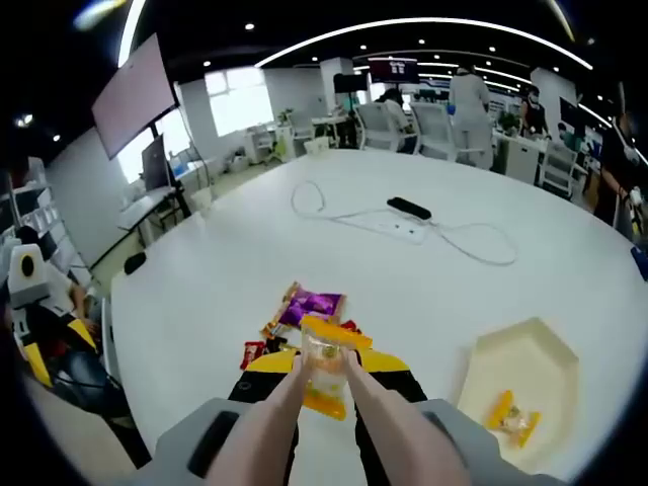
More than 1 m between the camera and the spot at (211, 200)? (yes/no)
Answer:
no
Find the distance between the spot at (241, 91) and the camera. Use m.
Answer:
approximately 3.81 m
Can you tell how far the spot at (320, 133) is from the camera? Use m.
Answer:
approximately 3.32 m
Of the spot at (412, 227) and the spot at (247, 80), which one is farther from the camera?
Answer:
the spot at (247, 80)
